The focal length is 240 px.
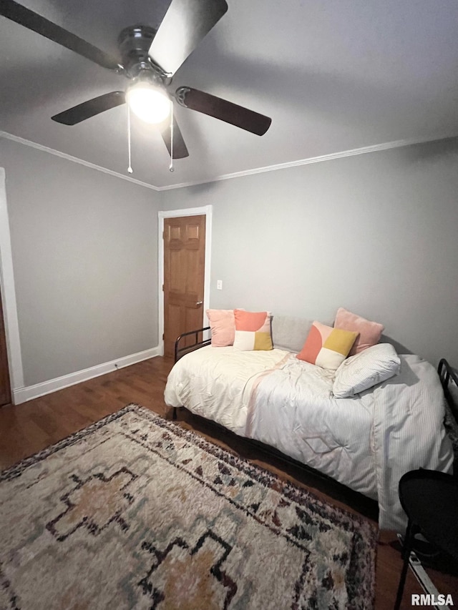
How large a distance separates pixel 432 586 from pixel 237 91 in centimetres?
284

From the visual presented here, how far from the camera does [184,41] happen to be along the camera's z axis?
0.96 metres

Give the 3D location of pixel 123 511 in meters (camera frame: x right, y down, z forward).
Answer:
(-0.62, 1.21, 1.44)

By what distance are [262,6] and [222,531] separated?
251cm

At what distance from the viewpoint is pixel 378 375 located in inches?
61.4

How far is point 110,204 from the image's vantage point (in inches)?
120

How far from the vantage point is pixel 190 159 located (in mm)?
2568

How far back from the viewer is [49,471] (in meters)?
1.68

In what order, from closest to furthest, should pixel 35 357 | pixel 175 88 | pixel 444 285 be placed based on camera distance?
pixel 175 88 → pixel 444 285 → pixel 35 357

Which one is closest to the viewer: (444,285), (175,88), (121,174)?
(175,88)

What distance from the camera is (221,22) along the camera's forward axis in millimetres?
1088

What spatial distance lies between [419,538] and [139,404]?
7.63 feet

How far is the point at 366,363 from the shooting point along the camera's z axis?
5.40ft

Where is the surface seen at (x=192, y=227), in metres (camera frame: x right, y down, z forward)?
(-0.50, -1.06, 3.36)

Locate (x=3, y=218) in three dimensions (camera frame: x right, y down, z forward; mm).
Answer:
(-2062, -793, 2242)

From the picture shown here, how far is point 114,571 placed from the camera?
116 centimetres

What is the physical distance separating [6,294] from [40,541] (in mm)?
2048

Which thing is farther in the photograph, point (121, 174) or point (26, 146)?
point (121, 174)

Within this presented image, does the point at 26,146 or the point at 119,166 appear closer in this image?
the point at 26,146

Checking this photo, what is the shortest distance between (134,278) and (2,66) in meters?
2.30

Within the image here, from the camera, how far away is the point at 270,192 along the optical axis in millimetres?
2766

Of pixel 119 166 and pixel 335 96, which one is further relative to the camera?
pixel 119 166

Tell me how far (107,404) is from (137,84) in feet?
8.60
